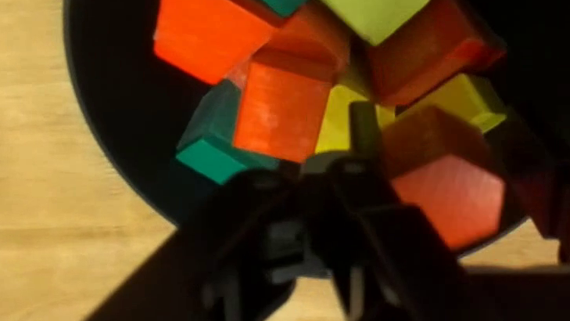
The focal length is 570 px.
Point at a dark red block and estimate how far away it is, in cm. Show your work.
Position in the image: (427, 42)
Edge pixels: (373, 93), (469, 11)
Apparent size = √((469 - 373)² + (93 - 11)²) = 126 px
Actual size ≈ 4.5 cm
Depth = focal length × actual size / apparent size = 570 × 4.5 / 126 = 20.4 cm
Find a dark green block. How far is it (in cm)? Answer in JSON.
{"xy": [216, 153], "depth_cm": 20.6}
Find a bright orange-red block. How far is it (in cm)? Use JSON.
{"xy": [208, 23], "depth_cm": 18.6}
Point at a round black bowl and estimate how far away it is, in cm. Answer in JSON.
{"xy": [114, 42], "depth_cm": 18.9}
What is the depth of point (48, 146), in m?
0.272
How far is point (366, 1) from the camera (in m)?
0.200
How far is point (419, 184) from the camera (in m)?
0.155
